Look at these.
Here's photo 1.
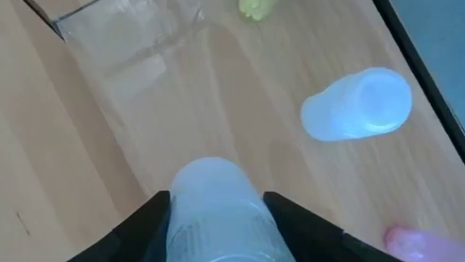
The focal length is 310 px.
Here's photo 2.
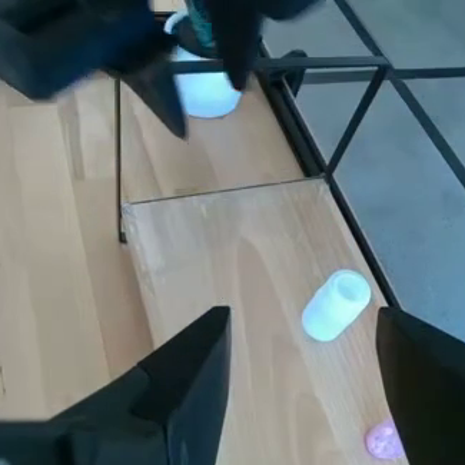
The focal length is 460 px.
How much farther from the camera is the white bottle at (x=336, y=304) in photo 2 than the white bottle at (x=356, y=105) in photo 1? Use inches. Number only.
7.2
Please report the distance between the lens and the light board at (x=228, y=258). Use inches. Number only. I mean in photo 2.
15.1
